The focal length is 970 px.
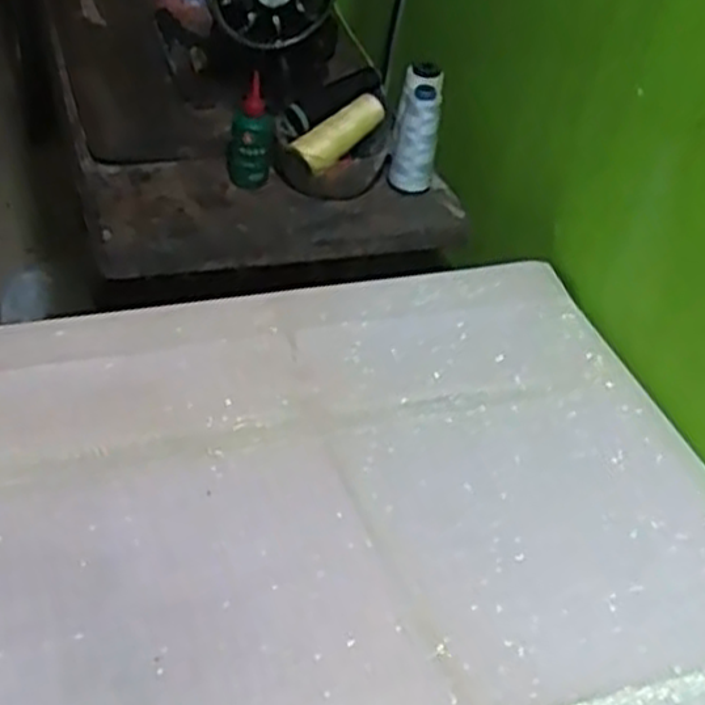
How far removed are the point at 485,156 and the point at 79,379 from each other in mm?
553

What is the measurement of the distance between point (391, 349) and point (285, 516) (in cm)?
20.8

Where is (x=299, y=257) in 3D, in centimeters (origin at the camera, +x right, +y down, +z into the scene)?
(-5.4, -9.7, 99.1)

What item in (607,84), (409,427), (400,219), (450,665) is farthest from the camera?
(400,219)

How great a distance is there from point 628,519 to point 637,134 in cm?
33.7

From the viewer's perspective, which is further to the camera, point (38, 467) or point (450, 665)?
point (38, 467)

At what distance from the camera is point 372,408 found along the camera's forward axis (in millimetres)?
806

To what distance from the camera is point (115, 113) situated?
113.6 centimetres

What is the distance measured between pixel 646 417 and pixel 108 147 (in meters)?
0.65

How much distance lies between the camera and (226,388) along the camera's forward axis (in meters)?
0.80

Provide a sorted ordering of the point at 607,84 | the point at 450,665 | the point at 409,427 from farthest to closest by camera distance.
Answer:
1. the point at 607,84
2. the point at 409,427
3. the point at 450,665

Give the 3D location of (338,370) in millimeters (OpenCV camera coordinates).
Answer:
(-12, 15, 830)

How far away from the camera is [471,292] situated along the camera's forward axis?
928 millimetres

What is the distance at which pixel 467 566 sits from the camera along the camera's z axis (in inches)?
27.14

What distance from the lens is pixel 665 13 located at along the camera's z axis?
0.79 m

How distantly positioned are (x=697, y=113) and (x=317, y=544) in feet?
1.50

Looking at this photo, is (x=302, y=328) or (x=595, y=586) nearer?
(x=595, y=586)

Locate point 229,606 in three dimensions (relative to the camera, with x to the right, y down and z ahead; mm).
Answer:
(-81, 166, 642)

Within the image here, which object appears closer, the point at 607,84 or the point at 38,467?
the point at 38,467

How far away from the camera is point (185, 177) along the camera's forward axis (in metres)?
1.03

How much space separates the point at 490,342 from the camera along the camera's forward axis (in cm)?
87.5

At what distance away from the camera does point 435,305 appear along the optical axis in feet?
2.95

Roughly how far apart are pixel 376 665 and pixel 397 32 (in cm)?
85.2
